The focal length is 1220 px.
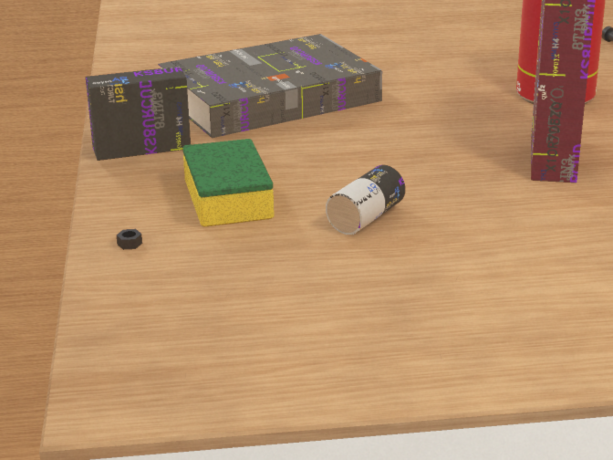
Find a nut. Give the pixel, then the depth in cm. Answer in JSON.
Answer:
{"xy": [129, 239], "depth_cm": 88.5}

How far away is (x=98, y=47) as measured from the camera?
4.195ft

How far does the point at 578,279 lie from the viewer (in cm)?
84.2

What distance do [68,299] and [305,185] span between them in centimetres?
23.5

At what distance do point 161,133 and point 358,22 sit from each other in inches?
15.30

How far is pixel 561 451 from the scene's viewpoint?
34.7cm

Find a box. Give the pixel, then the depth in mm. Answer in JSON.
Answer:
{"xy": [138, 112], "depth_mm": 1017}

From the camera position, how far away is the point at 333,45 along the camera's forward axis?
118.5 centimetres

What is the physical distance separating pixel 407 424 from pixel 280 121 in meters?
0.447

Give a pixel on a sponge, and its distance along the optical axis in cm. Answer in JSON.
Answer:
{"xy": [228, 182], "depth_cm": 91.4}

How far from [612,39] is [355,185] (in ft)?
1.598

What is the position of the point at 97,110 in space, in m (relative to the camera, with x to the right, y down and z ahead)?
(-0.172, -0.098, 1.006)

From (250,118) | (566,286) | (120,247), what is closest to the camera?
(566,286)

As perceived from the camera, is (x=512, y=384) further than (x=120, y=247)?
No

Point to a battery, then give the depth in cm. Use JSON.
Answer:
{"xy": [365, 199], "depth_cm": 89.4}

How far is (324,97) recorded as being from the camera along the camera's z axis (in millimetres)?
1104

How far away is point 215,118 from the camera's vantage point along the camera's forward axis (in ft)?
3.474

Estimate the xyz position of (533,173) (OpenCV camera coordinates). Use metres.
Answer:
(0.183, -0.045, 0.979)

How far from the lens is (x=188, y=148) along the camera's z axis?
0.971 metres

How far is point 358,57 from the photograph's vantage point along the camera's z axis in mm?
1152

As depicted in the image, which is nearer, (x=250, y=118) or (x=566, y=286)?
(x=566, y=286)
